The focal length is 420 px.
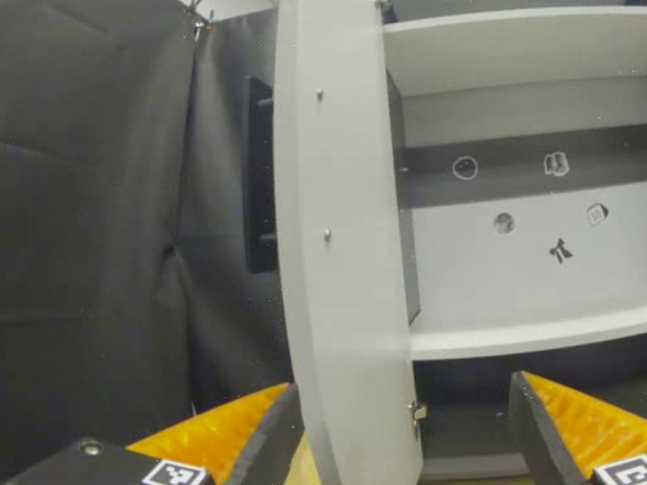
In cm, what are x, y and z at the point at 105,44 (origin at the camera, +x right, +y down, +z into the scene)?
(-72.4, -64.8, 100.7)

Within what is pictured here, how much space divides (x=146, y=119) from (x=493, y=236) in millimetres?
1103

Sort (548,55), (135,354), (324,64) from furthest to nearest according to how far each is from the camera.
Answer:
(135,354) > (548,55) > (324,64)

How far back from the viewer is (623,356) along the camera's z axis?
58.7cm

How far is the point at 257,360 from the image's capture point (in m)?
1.174

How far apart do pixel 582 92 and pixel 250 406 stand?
0.816 m

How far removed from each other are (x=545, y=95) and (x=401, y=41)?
336mm

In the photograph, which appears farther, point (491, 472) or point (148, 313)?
point (148, 313)

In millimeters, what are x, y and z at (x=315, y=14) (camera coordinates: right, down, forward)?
(-13, -194, 265)

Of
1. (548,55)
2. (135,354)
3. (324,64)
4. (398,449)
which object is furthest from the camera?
(135,354)

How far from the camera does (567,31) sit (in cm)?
46.5

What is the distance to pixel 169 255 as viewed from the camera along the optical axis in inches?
48.26

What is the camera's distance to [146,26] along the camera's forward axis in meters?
1.164

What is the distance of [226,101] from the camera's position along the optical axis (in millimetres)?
1304

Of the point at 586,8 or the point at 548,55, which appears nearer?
the point at 586,8

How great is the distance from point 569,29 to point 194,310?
4.145ft

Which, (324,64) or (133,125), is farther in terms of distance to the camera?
(133,125)

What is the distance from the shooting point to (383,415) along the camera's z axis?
35.8 centimetres

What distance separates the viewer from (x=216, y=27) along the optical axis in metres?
1.380

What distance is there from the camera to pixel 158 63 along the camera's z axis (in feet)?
4.047

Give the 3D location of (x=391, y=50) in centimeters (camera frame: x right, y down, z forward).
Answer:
(9.9, -34.3, 57.2)

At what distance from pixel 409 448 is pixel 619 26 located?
756mm

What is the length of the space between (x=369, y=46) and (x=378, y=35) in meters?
0.077
